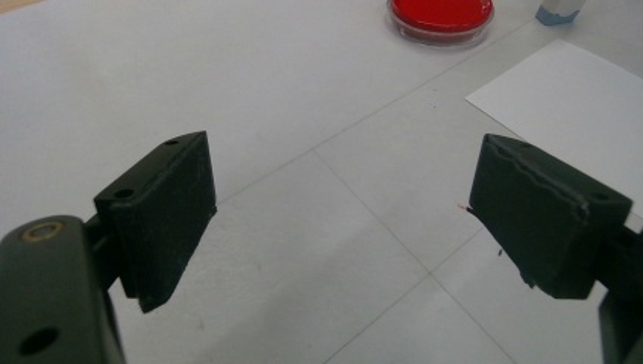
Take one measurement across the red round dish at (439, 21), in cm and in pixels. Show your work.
True size ≈ 6.8 cm
Edge pixels: (395, 22), (489, 22)
Size in the image = 489 − 395 = 94 px
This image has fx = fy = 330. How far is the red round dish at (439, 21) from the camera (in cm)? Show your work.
Depth = focal length × true size ÷ size in the image = 330 × 6.8 ÷ 94 = 23.9 cm
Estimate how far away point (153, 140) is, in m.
0.20
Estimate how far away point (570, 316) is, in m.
0.14
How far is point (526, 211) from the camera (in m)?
0.08
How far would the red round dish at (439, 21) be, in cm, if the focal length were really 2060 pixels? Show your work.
Depth = focal length × true size ÷ size in the image = 2060 × 6.8 ÷ 94 = 149.0 cm
